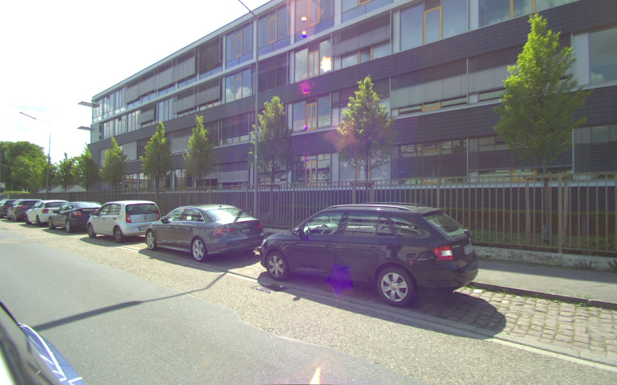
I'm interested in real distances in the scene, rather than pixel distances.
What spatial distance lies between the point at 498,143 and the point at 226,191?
12.6m

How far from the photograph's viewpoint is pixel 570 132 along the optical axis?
25.6ft

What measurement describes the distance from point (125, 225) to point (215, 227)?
5.41 metres

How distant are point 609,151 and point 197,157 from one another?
1809cm

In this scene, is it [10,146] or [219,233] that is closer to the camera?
[219,233]

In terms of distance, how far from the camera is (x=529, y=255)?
23.0ft

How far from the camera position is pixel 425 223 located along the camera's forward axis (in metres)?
4.62

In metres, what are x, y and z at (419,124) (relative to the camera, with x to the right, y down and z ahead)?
(6.11, -3.45, 16.93)

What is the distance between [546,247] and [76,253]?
37.0 feet

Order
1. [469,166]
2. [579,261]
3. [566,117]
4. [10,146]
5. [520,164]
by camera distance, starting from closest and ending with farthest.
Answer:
[579,261]
[566,117]
[520,164]
[469,166]
[10,146]

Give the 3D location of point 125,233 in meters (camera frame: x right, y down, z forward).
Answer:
(-6.36, 1.46, 11.43)

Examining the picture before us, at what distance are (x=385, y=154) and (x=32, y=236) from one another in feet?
43.9

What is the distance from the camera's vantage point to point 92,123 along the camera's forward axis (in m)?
47.6

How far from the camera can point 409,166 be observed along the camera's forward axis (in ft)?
56.8

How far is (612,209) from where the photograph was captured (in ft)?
35.7

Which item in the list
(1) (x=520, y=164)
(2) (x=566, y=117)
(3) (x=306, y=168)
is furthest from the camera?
(3) (x=306, y=168)

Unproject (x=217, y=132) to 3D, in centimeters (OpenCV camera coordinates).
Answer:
(-769, -514, 2849)

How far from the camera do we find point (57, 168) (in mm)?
36082

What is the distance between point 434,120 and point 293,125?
24.2 feet

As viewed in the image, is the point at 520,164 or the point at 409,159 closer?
the point at 520,164

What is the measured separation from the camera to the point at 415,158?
1719cm

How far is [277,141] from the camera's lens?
13.8 meters

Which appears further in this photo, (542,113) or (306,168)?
(306,168)
